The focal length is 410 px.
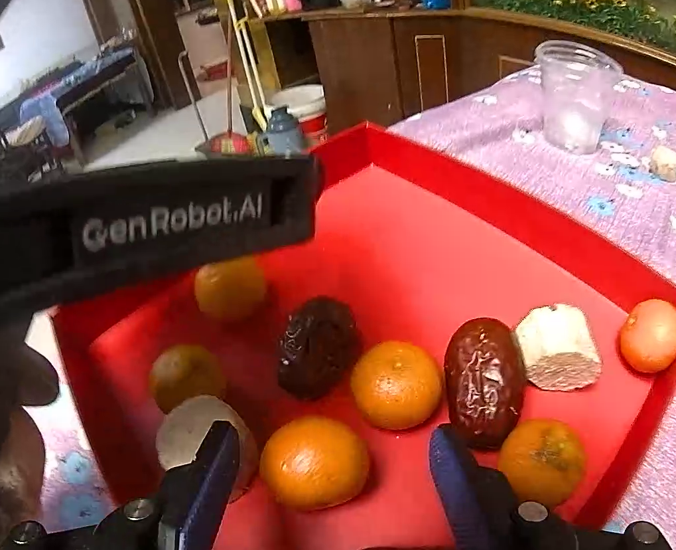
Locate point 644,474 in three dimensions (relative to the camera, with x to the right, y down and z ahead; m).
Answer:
(0.128, 0.077, 0.117)

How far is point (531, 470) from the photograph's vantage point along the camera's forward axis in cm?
10.7

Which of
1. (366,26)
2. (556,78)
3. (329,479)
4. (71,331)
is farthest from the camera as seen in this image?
(366,26)

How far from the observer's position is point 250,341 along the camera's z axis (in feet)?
0.62

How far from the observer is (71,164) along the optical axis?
9.191 ft

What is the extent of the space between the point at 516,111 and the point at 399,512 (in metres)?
0.37

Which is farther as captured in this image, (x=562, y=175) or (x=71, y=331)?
(x=562, y=175)

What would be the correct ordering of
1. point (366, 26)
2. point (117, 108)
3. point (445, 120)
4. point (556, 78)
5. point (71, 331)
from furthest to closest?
point (117, 108) → point (366, 26) → point (445, 120) → point (556, 78) → point (71, 331)

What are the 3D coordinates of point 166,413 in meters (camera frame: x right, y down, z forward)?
(-0.071, 0.055, 0.150)

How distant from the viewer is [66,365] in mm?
154

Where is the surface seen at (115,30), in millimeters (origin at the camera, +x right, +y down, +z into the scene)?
(-2429, -2824, 3475)

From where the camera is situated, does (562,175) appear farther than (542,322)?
Yes

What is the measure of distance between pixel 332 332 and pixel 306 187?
8.6cm

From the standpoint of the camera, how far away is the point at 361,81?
1.46m

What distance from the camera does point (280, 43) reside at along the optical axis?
70.68 inches

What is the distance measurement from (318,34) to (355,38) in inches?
7.77

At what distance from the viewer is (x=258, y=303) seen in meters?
0.20

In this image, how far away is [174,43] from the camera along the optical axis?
296.4cm

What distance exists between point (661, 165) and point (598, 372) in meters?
0.25

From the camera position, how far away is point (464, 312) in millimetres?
187

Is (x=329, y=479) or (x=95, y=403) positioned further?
(x=95, y=403)

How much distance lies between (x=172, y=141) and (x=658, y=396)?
2940 mm

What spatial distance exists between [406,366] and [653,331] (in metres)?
0.11
